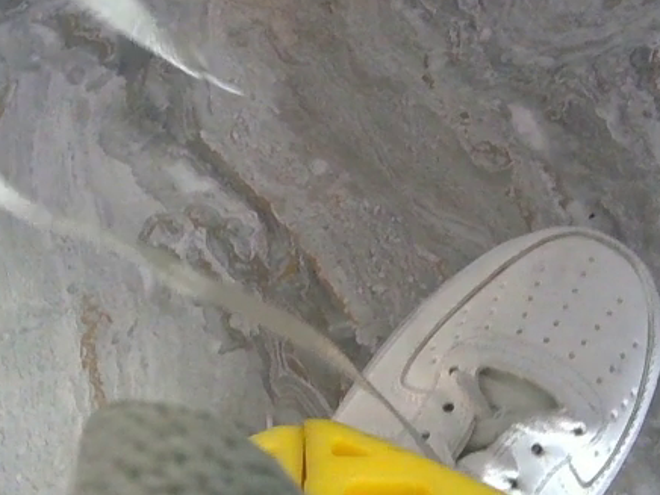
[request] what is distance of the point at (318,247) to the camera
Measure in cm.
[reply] 31.5
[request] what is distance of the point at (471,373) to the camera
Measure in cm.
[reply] 20.6
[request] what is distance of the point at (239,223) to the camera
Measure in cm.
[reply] 33.4
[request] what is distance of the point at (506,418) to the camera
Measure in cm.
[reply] 19.1
